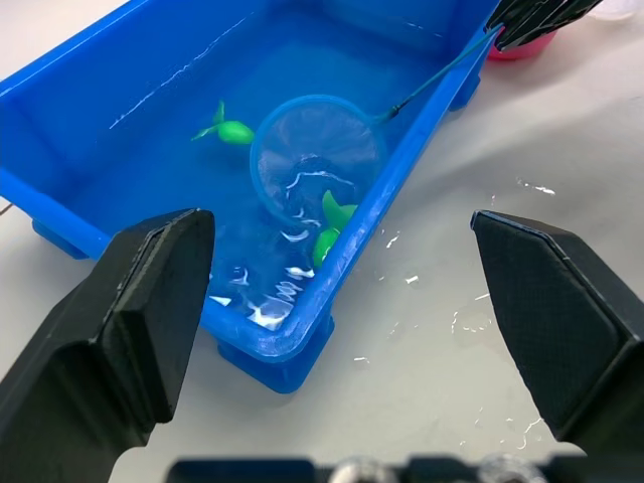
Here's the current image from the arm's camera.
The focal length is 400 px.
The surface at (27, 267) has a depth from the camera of 233 millimeters.
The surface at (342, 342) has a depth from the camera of 229 millimeters.
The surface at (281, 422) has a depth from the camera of 206 millimeters.
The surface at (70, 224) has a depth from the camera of 166 millimeters.
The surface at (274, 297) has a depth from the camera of 220 millimeters.
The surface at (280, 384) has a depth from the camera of 204 millimeters.
